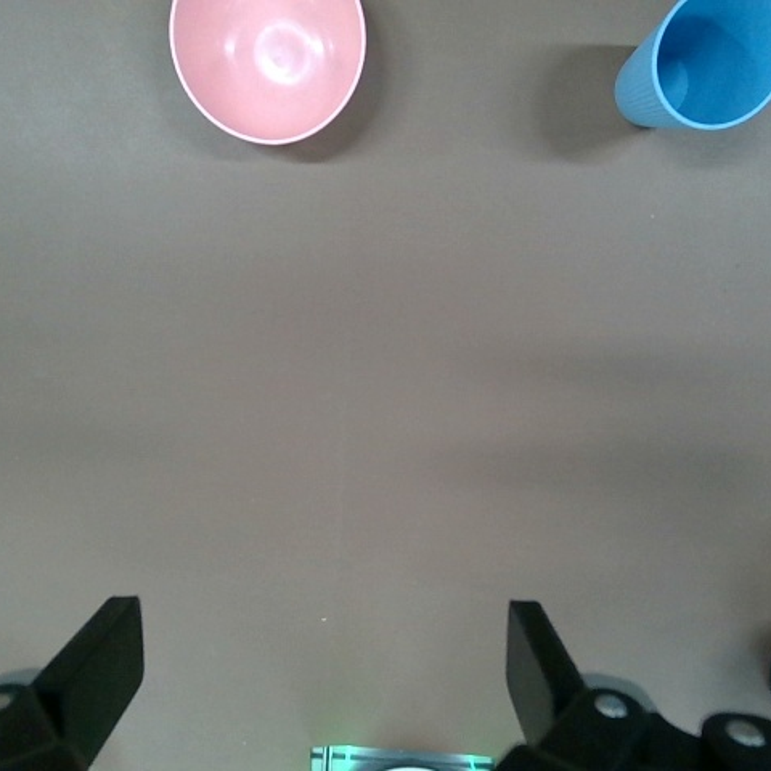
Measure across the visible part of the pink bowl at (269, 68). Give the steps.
Real span ≈ 12.9 cm
Opposite edges: (177, 72), (360, 72)
Span in the image = 360 - 177 = 183 px
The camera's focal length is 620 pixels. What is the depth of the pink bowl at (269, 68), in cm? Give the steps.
Depth = focal length × real span / span in the image = 620 × 12.9 / 183 = 43.7 cm
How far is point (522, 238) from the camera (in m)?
0.508
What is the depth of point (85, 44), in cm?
47.7
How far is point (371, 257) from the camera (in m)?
0.516
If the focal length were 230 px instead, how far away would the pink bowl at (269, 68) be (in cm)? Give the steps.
Depth = focal length × real span / span in the image = 230 × 12.9 / 183 = 16.2 cm
